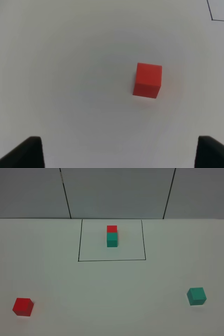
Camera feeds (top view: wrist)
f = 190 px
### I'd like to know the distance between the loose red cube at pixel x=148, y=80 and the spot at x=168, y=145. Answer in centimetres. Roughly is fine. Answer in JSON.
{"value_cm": 11}

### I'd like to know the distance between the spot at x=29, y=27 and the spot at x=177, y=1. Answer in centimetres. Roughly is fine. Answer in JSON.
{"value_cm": 35}

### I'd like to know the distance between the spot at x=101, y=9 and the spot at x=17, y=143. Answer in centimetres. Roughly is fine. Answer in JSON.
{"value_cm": 40}

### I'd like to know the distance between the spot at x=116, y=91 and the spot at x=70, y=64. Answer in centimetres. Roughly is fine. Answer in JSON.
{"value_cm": 11}

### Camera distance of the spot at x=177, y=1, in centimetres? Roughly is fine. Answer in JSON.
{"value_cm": 46}

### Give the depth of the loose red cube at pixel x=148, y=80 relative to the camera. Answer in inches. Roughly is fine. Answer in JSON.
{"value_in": 12}

